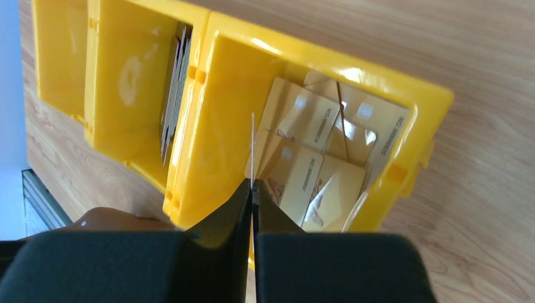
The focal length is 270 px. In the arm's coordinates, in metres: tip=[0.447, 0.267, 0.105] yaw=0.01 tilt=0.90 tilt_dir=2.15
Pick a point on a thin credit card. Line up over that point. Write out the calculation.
Thin credit card: at (252, 148)
Going straight down, the gripper lands at: (301, 167)
Offset right in the picture ≈ -0.042 m
Offset up in the picture ≈ 0.011 m
Picture right, in the arm's axes = (cos(yaw), sin(yaw)) = (cos(0.01), sin(0.01)) = (1.000, 0.010)
Picture up, in the arm's axes = (-sin(yaw), cos(yaw)) = (-0.010, 1.000)
Move = offset right × picture right + offset up × picture up = -0.042 × (1.000, 0.010) + 0.011 × (-0.010, 1.000) = (-0.042, 0.011) m
Goal = tip + move = (0.447, 0.267) + (-0.042, 0.011) = (0.405, 0.278) m
Length of the move = √((-0.042)² + 0.011²) = 0.043 m
Already lined up (within 0.02 m)? 0.043 ≥ 0.02, so no
